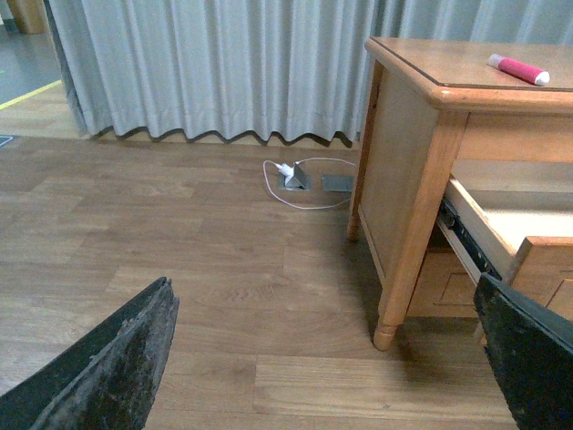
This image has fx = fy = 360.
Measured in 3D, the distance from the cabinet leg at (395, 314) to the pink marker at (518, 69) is 41.8 centimeters.
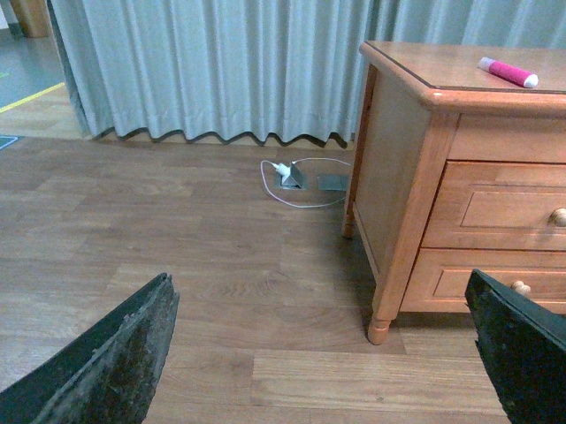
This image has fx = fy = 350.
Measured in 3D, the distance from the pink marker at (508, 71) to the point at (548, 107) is 7.2 centimeters.
